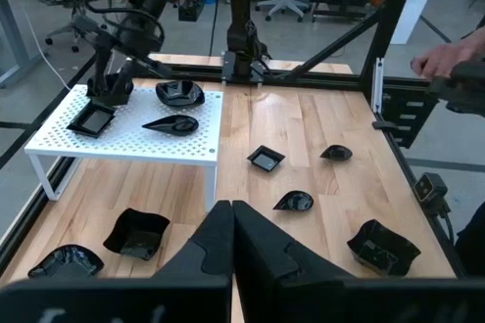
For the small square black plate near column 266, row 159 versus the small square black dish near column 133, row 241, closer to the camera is the small square black dish.
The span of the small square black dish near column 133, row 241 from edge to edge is 8.2cm.
